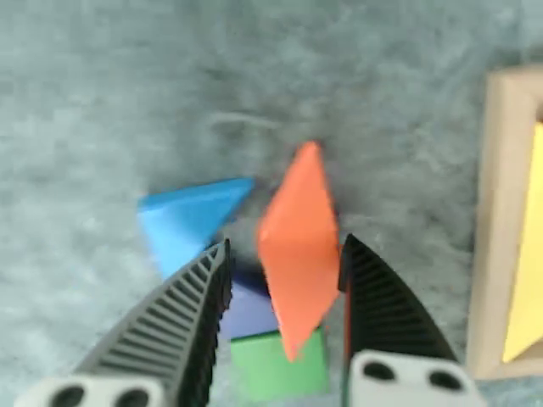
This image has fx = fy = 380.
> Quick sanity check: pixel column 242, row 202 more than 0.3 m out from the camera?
No.
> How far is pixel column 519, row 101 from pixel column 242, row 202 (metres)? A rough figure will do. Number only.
0.08
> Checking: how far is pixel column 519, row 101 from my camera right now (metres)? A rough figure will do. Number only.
0.10
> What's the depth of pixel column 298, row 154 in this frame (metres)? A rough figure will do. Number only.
0.12
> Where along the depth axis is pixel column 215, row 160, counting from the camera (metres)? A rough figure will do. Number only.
0.12
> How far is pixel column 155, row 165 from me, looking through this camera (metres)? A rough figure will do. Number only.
0.12
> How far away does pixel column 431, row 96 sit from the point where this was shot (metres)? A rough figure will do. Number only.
0.11
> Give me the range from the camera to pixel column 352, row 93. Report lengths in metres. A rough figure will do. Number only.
0.11
